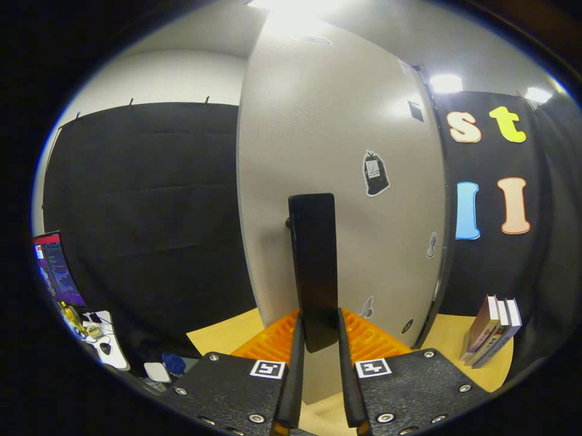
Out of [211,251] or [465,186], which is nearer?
[465,186]

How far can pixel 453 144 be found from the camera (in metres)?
0.668

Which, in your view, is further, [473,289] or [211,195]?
[211,195]

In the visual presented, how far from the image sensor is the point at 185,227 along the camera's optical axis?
1013 mm

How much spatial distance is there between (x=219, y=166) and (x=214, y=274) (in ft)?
2.383

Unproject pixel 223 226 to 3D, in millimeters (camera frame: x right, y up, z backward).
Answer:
(-403, -56, -1133)

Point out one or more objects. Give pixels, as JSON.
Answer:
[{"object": "flat black bar handle", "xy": [313, 266]}, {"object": "cabinet door", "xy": [324, 151]}]

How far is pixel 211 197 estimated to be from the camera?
3.601 feet

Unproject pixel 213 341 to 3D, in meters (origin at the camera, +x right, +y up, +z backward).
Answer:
(-0.315, -0.508, -0.555)

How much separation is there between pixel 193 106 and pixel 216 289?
1.359m

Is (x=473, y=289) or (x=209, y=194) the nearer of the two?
(x=473, y=289)

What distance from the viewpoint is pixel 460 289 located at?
64.3 centimetres

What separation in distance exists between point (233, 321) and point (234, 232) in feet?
1.992

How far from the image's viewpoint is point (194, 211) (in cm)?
104.5

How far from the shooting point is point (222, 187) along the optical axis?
113.4cm

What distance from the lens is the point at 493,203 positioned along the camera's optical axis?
1.785 feet

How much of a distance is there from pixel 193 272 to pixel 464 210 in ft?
4.829

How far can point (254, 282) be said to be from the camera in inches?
4.94
